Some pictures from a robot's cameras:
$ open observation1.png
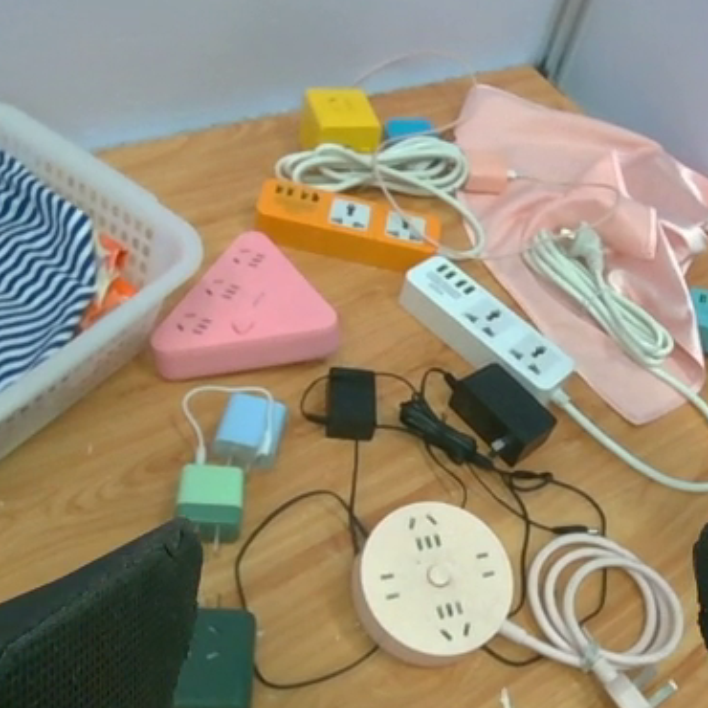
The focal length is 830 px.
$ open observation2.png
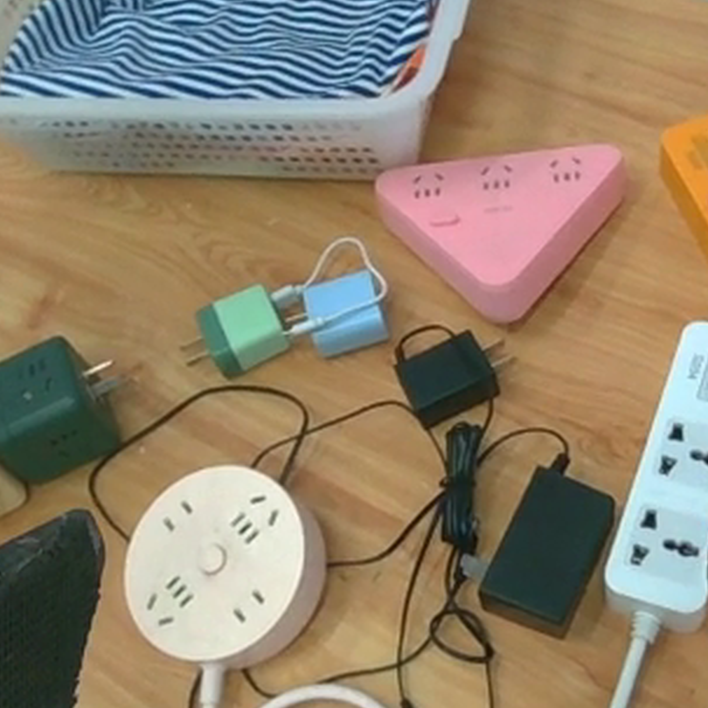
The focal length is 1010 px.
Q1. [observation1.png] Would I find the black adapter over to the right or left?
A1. right

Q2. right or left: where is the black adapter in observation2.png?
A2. right

